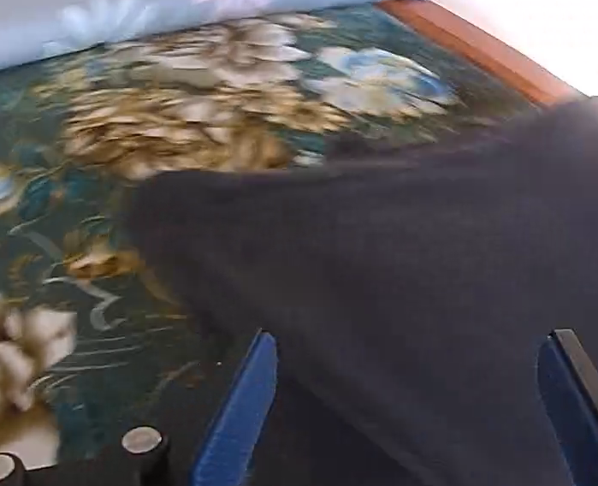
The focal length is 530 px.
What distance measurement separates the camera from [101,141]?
0.480 meters

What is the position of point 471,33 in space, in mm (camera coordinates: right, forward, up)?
(281, 798, 349)

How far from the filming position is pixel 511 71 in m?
0.705

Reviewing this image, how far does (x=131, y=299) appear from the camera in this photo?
363 millimetres

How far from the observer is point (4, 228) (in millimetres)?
392

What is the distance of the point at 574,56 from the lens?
1.651 meters

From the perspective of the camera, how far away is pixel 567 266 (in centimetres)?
22.6

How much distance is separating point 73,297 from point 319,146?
271 millimetres

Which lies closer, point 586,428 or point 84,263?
point 586,428

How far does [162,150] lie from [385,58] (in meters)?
0.343

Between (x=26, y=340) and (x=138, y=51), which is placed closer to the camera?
(x=26, y=340)

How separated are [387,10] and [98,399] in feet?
2.458

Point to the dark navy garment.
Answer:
[452,306]

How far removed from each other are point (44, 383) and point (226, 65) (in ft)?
1.427

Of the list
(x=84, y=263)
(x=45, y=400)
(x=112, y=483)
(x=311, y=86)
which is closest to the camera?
(x=112, y=483)

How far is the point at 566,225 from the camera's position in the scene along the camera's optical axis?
0.245 meters

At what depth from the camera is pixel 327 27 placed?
2.370ft

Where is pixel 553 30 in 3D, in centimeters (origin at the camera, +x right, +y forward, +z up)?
(93.0, 169.1, 79.4)
